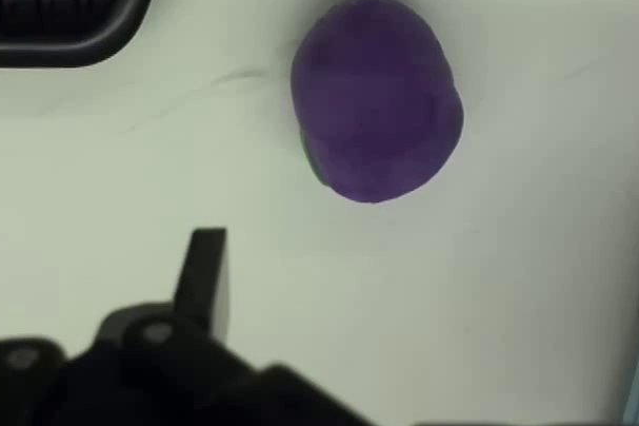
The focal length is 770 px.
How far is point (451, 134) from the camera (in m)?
0.337
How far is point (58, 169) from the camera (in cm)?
37.8
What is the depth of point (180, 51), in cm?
36.1
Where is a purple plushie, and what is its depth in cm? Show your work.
Position in the image: (374, 90)
Opposite edges: (342, 2), (405, 192)
Size in pixels = sqrt((405 - 342)^2 + (192 - 2)^2) = 200 px
Real size ≈ 8.8 cm
Distance = focal length * real size / size in pixels = 770 * 8.8 / 200 = 33.9 cm
